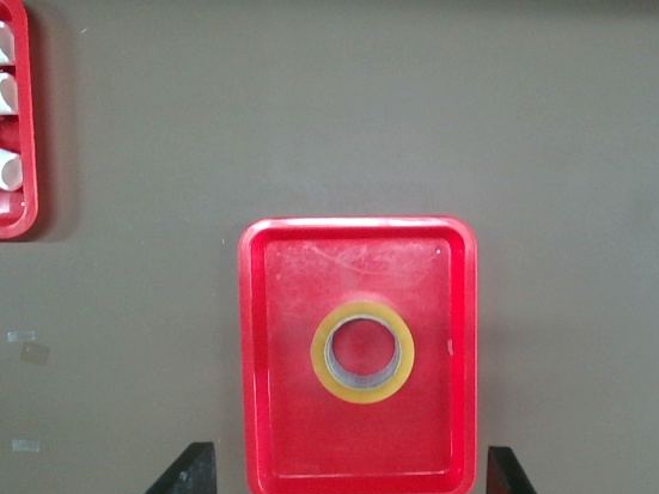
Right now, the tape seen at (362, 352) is 38.8 centimetres from the gripper tips.
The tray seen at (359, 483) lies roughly 42.2 centimetres from the fingertips.
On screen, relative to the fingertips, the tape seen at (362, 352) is higher.
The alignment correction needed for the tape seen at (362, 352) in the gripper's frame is 1.3 centimetres left and 6.0 centimetres down.
